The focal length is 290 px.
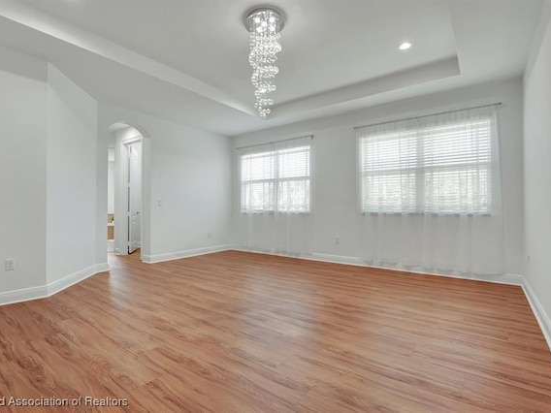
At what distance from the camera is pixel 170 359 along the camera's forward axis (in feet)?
6.29

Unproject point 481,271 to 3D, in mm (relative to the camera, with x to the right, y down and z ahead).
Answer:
(2812, 898, 4142)

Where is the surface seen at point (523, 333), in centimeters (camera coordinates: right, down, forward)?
(197, 102, 243)

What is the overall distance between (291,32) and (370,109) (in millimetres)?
2429

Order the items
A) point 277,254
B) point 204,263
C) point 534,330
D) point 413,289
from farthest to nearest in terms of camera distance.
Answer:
point 277,254, point 204,263, point 413,289, point 534,330

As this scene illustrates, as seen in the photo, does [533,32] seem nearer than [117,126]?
Yes

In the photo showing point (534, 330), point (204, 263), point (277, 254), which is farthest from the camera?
point (277, 254)

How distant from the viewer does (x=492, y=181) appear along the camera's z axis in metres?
4.05

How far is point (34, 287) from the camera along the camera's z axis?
123 inches

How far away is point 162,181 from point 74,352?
155 inches

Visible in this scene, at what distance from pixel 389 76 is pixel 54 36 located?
4.06 metres

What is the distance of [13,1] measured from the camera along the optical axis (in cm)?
244

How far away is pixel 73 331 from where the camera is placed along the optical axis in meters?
2.32

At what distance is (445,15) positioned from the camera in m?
2.88

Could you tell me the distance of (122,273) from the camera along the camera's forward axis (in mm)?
4409

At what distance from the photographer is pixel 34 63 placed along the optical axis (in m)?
3.10

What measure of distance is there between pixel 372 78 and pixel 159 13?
2966mm

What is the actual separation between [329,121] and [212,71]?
2431 mm

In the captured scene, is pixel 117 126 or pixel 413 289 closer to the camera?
pixel 413 289

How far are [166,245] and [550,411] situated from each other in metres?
5.35

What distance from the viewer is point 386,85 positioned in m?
4.32

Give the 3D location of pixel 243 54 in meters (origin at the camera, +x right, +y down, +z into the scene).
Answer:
(-0.39, -1.84, 3.53)

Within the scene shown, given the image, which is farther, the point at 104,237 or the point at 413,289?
the point at 104,237
